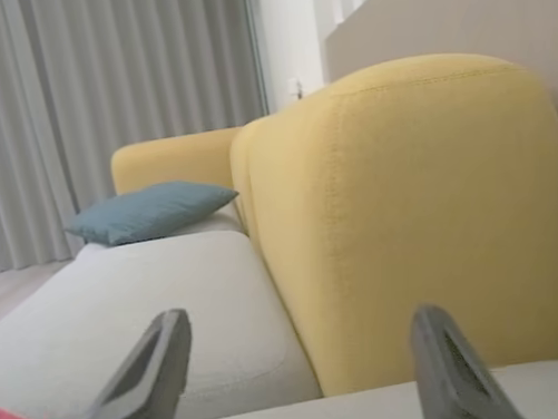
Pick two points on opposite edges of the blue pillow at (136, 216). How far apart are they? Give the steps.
Actual size ≈ 52.4 cm
Opposite edges: (77, 235), (228, 189)
Size in the image = √((228 − 77)² + (235 − 189)²) = 158 px
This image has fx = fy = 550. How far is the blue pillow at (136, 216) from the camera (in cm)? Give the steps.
Depth = focal length × actual size / size in the image = 550 × 52.4 / 158 = 182.4 cm
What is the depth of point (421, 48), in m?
1.023
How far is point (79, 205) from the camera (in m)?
3.671
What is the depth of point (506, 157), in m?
0.581
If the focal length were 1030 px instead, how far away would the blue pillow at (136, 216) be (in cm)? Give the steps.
Depth = focal length × actual size / size in the image = 1030 × 52.4 / 158 = 341.6 cm
